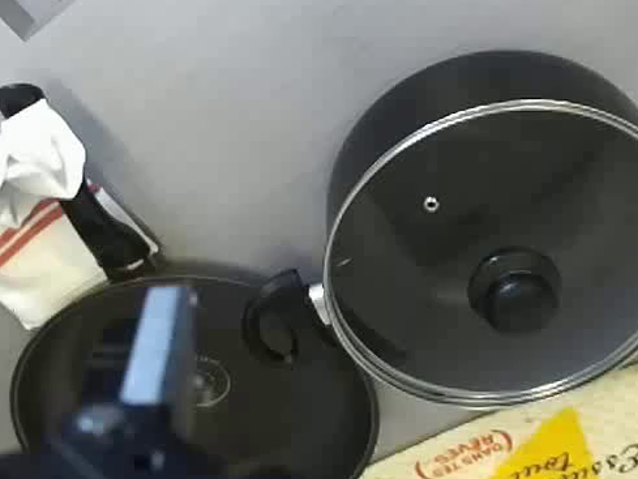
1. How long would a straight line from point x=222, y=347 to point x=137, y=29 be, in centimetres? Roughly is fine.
30 cm
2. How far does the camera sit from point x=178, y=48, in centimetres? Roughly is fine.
68 cm
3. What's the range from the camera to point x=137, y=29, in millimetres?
668 mm
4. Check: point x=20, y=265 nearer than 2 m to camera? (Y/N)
Y
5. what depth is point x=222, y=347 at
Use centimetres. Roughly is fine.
83 cm
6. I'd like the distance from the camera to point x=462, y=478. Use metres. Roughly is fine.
0.91 m
